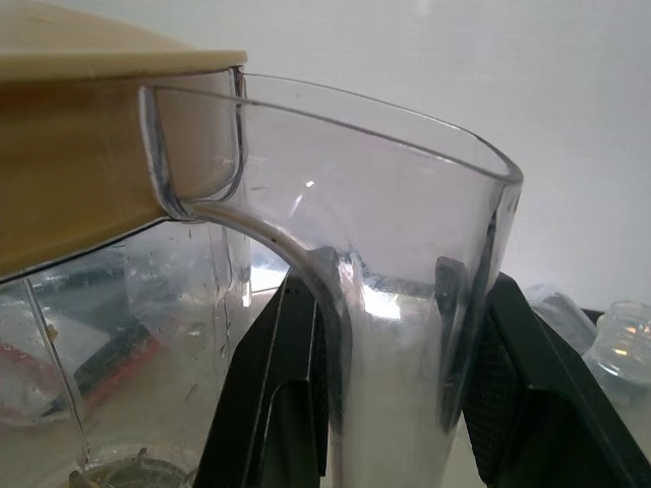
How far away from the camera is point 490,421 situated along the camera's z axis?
0.224ft

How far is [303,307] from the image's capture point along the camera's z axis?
72 mm

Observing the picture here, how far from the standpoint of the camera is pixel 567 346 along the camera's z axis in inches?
2.60

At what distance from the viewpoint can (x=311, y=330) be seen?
0.067 metres

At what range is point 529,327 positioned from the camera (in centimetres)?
6.8

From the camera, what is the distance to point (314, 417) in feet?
0.216

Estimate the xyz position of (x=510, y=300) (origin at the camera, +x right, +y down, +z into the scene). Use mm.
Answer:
(35, 11, 73)

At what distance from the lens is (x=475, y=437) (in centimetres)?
7.5

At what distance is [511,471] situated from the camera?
0.065 meters

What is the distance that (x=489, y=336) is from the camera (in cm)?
6.9

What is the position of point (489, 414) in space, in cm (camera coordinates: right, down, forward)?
(3.0, 3.0, 6.8)

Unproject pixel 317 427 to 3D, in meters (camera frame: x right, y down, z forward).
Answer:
(0.000, 0.032, 0.068)

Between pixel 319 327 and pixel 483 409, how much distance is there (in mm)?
33
